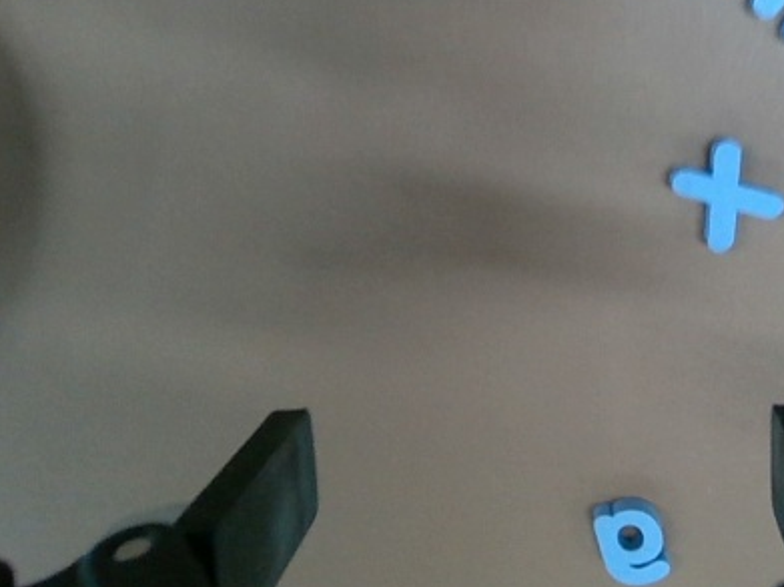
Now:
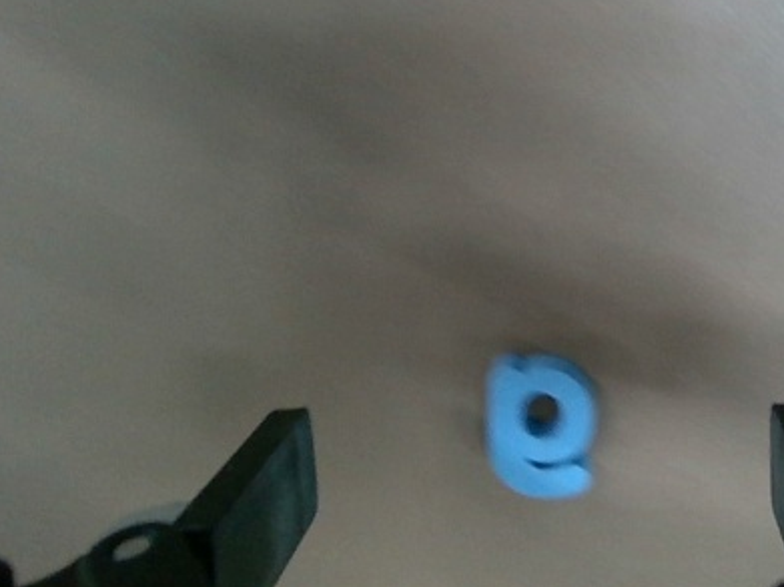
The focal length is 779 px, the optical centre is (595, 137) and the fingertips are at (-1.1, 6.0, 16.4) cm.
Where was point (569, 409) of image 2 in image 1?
[646, 529]
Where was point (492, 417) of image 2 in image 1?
[602, 546]
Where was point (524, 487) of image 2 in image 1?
[632, 581]
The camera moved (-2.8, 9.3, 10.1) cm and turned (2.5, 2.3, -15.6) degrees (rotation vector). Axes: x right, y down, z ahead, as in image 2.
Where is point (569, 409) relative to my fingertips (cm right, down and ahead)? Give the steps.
Same point in image 1: (646, 529)
Lens distortion: small
Without the rotation = (646, 529) rotated by (-2.5, -2.3, 15.6) degrees = (501, 568)
Disparity in y = 568 − 409 = 159 px
Pixels from centre = 568 − 137 = 431 px
Depth = (focal length × move down − pixels from centre × move ahead) / disparity = (779 × 9.3 − 431 × 10.1) / 159 = (7244.7 − 4353.1) / 159 = 2891.6 / 159 = 18.2 cm
Right of the camera = (x − centre x) × depth / focal length = (569 − 595) × 18.2 / 779 = -0.6 cm
Down from the camera = (y − centre y) × depth / focal length = (409 − 137) × 18.2 / 779 = 6.4 cm
From the fingertips = (right, down, depth) − fingertips = (-0.6, 6.4, 18.2) − (-1.1, 6.0, 16.4) = (0.5, 0.4, 1.8) cm
Is that point where the fingertips would close? no
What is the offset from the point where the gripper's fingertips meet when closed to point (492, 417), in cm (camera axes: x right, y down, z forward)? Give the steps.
Same point in image 1: (602, 546)
Lens distortion: small
Without the rotation = (602, 546) rotated by (-2.5, -2.3, 15.6) degrees = (453, 574)
Disparity in y = 574 − 417 = 157 px
Pixels from centre = 574 − 137 = 437 px
Depth = (focal length × move down − pixels from centre × move ahead) / disparity = (779 × 9.3 − 437 × 10.1) / 157 = (7244.7 − 4413.7) / 157 = 2831 / 157 = 18.0 cm
Right of the camera = (x − centre x) × depth / focal length = (492 − 595) × 18.0 / 779 = -2.4 cm
Down from the camera = (y − centre y) × depth / focal length = (417 − 137) × 18.0 / 779 = 6.5 cm
From the fingertips = (right, down, depth) − fingertips = (-2.4, 6.5, 18.0) − (-1.1, 6.0, 16.4) = (-1.3, 0.5, 1.6) cm
Is that point where the fingertips would close? no
